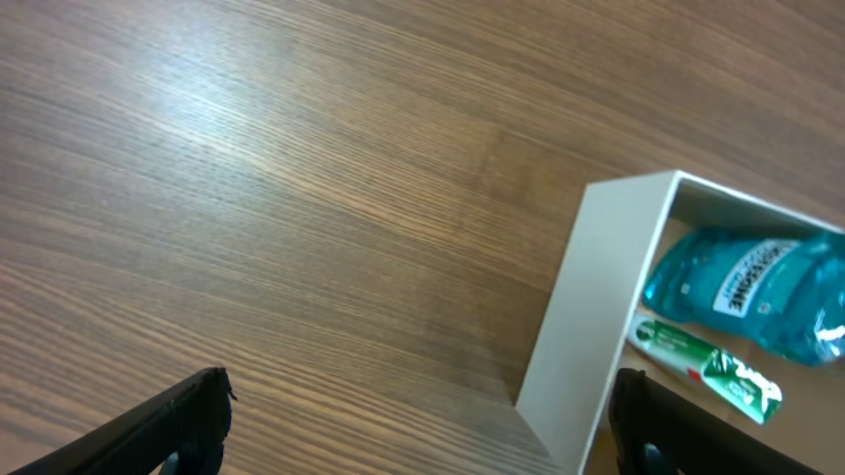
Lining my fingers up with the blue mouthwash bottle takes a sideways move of 19.4 centimetres to the right.
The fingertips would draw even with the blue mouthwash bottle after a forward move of 14.0 centimetres.
